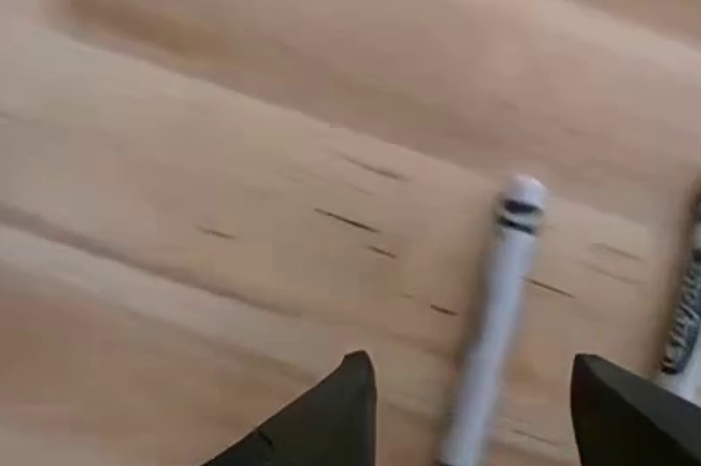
How far left or right of the fingertips is the white crayon at x=521, y=206?

1.1 centimeters to the right

Determine the axial distance between the fingertips and the white crayon at x=521, y=206.
A: 1.9 centimeters
B: 0.9 centimeters
C: 3.8 centimeters

C

Please tell me if, in the camera image, the end effector must shift up or down to be aimed at the white crayon at x=521, y=206.
A: up
B: down

A

